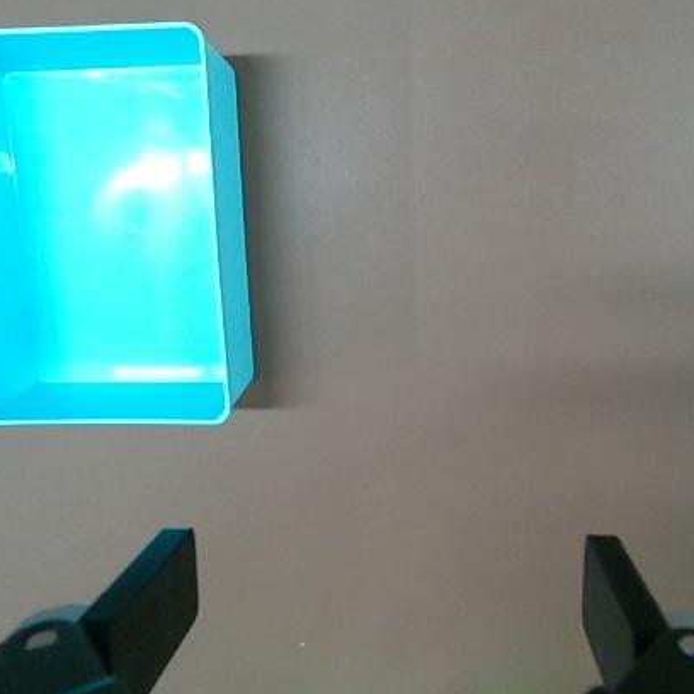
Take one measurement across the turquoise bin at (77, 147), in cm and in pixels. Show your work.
Actual size ≈ 32.6 cm
Edge pixels: (67, 28), (91, 422)
Apparent size = sqrt((91 - 67)^2 + (422 - 28)^2) = 395 px
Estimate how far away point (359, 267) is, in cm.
63.0
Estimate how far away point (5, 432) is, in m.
0.67
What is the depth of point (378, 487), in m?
0.67
